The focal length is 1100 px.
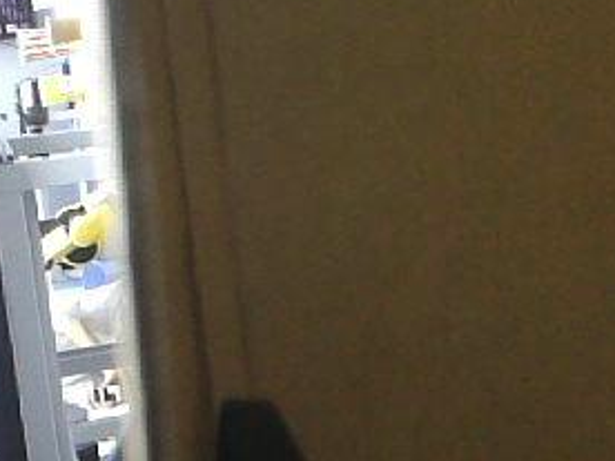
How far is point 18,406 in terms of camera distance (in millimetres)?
1508

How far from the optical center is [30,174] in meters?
1.552

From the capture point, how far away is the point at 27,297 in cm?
151.2

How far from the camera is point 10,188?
150.4cm

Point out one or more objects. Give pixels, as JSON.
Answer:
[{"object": "board", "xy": [504, 163]}]
